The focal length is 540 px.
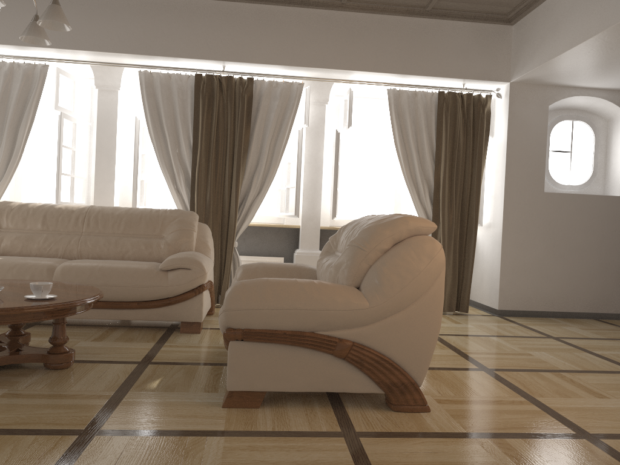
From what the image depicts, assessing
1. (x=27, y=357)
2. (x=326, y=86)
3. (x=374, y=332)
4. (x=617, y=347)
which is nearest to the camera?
(x=374, y=332)

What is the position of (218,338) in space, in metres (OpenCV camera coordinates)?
(-0.64, 0.74, 3.74)

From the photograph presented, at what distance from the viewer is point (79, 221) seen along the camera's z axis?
14.3 ft

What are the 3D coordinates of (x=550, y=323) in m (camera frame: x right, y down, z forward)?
(2.25, 0.85, 5.03)

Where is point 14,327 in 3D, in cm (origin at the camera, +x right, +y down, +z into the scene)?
(-174, 56, 317)

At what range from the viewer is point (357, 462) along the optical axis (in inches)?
74.0

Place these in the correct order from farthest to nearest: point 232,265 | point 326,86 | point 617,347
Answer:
point 326,86
point 232,265
point 617,347

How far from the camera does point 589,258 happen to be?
5390 mm

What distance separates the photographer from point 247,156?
205 inches

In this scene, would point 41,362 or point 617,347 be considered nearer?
point 41,362

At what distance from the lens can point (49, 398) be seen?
2388 mm

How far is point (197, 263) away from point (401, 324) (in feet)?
6.18

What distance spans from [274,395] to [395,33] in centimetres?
385

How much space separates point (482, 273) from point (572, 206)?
43.5 inches

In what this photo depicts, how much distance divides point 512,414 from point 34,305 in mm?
2251

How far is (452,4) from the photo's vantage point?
4.94 meters

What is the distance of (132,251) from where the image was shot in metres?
4.28

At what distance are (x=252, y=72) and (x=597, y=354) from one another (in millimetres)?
3762

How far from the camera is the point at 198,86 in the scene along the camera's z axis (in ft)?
16.7

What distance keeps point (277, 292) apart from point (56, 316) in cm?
113

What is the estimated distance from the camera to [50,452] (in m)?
1.85

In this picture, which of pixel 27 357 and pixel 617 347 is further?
pixel 617 347

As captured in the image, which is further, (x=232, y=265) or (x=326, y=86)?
(x=326, y=86)
